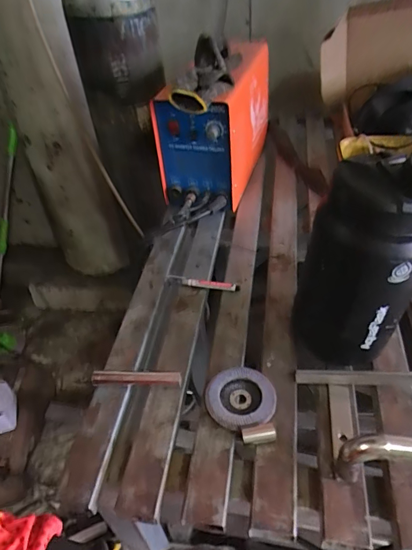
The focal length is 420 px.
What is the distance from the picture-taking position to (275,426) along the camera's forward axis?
526mm

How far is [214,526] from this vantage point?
45.2cm

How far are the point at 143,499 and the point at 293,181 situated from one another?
678 mm

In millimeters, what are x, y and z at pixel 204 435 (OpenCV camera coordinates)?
(-2, 199, 522)

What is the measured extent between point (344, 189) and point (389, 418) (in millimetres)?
299

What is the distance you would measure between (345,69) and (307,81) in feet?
0.722

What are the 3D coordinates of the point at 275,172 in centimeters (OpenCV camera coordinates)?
(16.3, -24.2, 98.8)

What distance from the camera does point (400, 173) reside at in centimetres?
41.8

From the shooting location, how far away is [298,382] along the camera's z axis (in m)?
0.561

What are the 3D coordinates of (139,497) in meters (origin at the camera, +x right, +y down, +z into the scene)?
(-0.075, 0.251, 0.475)

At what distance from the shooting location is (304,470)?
495mm

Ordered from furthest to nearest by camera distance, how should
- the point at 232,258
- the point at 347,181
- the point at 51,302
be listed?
the point at 51,302, the point at 232,258, the point at 347,181

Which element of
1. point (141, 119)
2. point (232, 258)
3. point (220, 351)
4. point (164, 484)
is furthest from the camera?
point (141, 119)

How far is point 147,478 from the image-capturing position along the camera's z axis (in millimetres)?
489

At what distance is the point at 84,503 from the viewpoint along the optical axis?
0.481 m

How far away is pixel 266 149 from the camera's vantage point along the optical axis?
3.435 feet

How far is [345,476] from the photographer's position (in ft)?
1.535

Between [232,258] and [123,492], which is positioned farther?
[232,258]

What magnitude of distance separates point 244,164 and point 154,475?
2.032 ft

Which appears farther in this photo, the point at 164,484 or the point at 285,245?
the point at 285,245

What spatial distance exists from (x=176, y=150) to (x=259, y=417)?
522mm

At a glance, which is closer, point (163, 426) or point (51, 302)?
point (163, 426)

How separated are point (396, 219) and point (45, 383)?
136.9 cm
